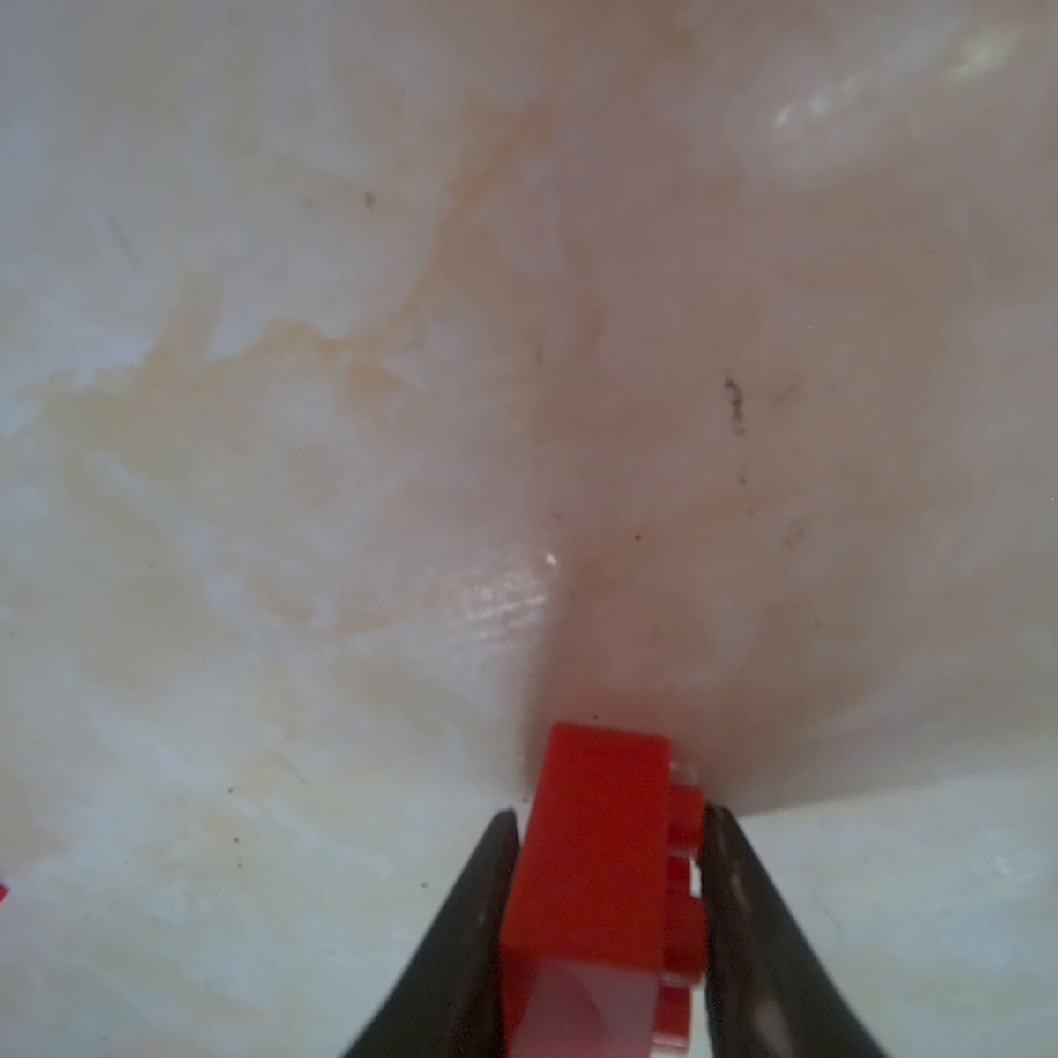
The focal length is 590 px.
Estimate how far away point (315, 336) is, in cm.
7.3
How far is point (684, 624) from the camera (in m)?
0.085
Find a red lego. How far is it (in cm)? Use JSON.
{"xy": [602, 935], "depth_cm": 7.0}
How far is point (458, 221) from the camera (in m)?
0.065
